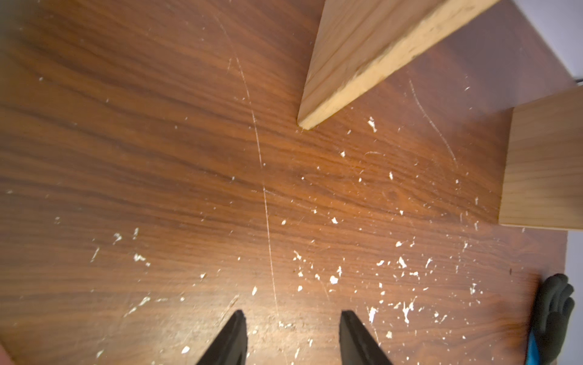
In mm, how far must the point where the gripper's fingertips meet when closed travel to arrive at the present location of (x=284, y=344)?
120

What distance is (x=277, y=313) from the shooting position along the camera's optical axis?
18.5 cm

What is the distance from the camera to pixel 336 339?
0.692 ft

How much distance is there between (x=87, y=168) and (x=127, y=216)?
0.119ft

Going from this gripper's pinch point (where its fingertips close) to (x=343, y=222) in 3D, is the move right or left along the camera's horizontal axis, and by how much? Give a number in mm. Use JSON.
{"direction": "right", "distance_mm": 55}

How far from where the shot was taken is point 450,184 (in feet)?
0.948

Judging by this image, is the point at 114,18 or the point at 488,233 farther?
the point at 488,233

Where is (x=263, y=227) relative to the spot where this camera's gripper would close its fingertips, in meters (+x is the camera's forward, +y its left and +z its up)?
(0.085, 0.025, 0.026)

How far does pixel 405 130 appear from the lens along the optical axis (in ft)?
0.831

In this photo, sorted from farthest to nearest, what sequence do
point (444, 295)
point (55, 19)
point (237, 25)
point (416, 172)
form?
1. point (444, 295)
2. point (416, 172)
3. point (237, 25)
4. point (55, 19)

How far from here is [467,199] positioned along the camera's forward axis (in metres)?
0.306

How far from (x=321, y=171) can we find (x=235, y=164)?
0.083m

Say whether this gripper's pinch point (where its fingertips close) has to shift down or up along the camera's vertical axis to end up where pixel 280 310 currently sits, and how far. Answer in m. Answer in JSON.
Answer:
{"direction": "down", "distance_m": 0.045}

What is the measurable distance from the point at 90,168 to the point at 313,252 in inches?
7.08

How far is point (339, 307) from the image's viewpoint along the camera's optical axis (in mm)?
213

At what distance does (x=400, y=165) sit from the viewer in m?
0.250

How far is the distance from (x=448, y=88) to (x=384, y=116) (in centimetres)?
13.4

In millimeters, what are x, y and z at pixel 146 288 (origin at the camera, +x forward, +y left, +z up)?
(146, 104, -60)

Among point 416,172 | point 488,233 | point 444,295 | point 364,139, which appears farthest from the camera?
point 488,233

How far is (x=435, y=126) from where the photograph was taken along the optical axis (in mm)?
276

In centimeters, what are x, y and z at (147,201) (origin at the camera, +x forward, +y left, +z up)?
(14.6, 10.3, -0.2)

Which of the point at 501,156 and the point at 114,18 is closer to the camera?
the point at 114,18

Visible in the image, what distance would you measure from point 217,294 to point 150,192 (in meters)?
0.088

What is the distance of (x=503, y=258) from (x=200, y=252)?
47.6 cm

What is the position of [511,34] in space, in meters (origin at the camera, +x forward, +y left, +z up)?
(0.357, -0.381, 0.267)

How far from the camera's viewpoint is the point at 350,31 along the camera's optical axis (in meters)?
0.147

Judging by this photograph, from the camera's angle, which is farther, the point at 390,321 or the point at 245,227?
the point at 390,321
